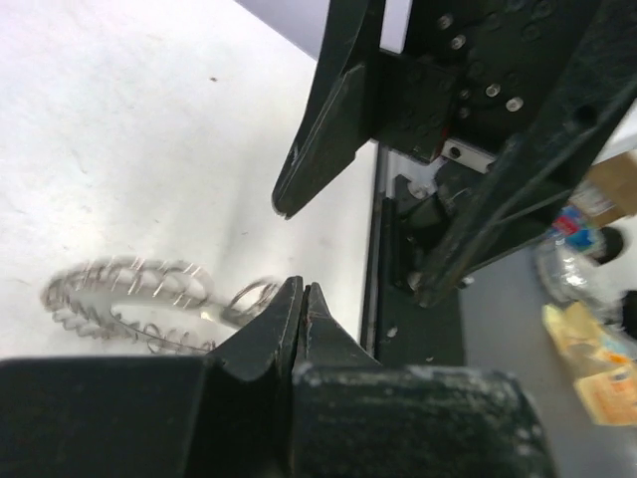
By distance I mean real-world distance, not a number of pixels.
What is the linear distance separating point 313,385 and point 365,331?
1.289 feet

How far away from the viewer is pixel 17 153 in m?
0.291

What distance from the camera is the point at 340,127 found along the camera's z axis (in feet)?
0.575

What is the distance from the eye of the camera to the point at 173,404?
0.103 feet

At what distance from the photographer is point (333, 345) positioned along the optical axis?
8.5 cm

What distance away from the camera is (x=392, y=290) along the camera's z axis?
1.512 ft

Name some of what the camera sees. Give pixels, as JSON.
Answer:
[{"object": "blurred keyring", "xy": [130, 289]}]

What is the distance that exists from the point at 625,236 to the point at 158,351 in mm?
2513

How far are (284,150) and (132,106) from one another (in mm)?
168

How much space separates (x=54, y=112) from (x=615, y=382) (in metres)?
0.727

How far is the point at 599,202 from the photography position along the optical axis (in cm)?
88.5

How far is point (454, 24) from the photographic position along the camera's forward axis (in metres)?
0.150

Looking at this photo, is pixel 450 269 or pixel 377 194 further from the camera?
pixel 377 194

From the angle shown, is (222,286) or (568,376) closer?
(222,286)

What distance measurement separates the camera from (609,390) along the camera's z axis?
53.6 cm

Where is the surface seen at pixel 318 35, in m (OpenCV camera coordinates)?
(0.003, -0.344, 0.643)

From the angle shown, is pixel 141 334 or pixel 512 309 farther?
pixel 512 309

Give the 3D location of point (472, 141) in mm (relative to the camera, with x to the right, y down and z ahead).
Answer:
(69, -45, 172)
